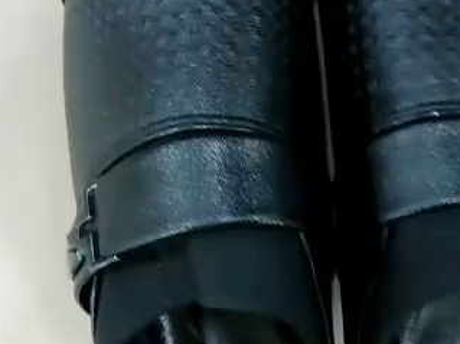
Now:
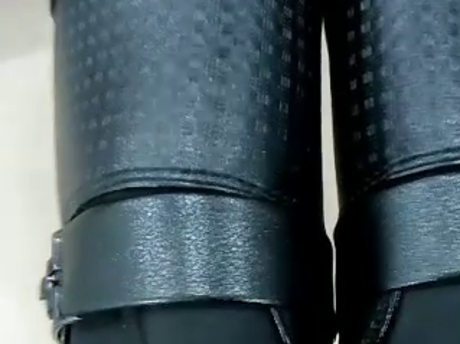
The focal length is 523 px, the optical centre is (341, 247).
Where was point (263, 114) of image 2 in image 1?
moved
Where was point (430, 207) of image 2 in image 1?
moved
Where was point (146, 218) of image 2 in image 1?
moved
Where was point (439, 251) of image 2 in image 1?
moved
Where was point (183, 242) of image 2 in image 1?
moved
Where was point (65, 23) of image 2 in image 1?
moved
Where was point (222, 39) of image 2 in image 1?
moved
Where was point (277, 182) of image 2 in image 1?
moved
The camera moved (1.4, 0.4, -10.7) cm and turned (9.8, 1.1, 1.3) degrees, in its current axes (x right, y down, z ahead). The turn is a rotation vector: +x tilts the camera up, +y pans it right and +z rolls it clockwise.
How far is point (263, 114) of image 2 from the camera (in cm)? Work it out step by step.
In image 1: it moved, so can't triangulate
Estimated depth: about 10.3 cm
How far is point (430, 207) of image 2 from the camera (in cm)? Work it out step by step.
In image 1: it moved, so can't triangulate
Estimated depth: about 10.0 cm
